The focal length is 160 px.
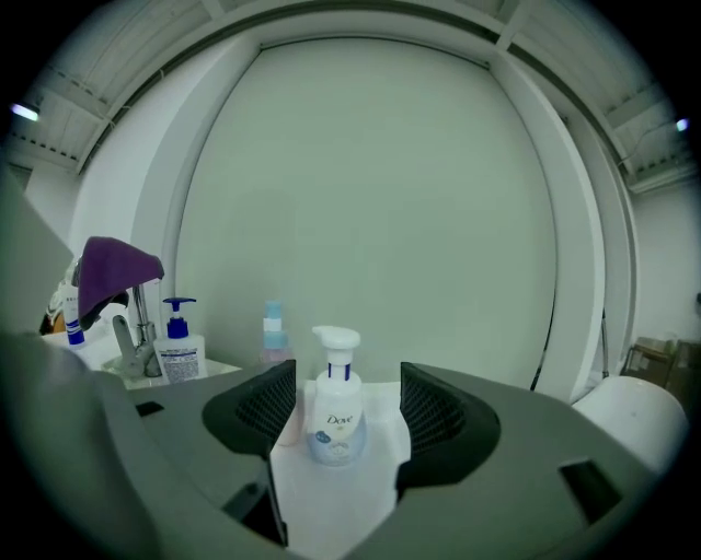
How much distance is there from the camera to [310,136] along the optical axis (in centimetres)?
34.5

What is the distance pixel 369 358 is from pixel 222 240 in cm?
46.0

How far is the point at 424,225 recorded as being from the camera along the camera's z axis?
1.147 feet

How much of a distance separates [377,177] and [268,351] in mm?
402

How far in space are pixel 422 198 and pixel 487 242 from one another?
0.693ft

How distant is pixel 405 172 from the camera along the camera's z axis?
345 mm

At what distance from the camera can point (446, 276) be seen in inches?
13.93

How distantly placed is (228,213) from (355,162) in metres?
0.341

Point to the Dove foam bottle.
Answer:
(335, 416)

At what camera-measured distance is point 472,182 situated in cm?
34.4

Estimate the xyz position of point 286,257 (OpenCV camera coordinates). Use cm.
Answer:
(-13.8, -5.6, 35.3)

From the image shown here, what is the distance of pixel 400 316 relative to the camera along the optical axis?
0.357 m

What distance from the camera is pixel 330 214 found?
1.147 ft

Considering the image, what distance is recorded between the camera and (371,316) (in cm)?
35.7

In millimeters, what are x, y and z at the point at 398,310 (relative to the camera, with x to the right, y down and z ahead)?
(111, 61, 356)
